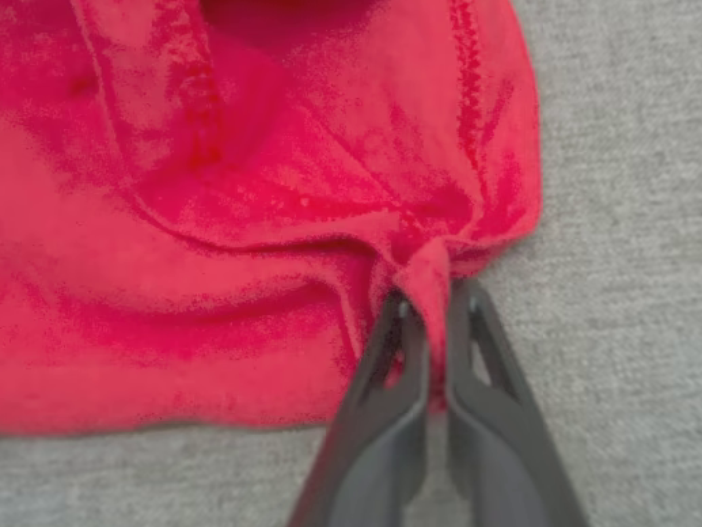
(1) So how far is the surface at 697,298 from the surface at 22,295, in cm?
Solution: 10.9 cm
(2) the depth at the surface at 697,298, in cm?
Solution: 10.1 cm
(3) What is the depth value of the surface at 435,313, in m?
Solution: 0.092 m
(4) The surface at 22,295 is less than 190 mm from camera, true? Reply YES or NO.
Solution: YES
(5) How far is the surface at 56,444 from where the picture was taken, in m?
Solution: 0.109 m
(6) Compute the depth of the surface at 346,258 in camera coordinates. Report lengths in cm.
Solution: 10.6 cm
